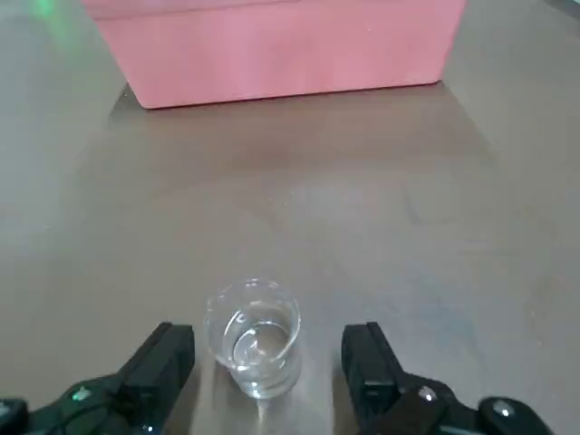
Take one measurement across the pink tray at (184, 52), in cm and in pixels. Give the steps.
Physical span: about 29.8 cm
Edge pixels: (112, 53), (447, 53)
Span in the image = 447 - 112 = 335 px
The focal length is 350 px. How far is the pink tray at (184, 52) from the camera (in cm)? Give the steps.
Depth = focal length * physical span / span in the image = 350 * 29.8 / 335 = 31.1 cm
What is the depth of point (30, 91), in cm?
40.4
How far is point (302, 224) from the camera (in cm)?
23.5
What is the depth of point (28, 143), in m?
0.33
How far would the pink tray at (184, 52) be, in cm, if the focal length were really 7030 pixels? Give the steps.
Depth = focal length * physical span / span in the image = 7030 * 29.8 / 335 = 625.4 cm
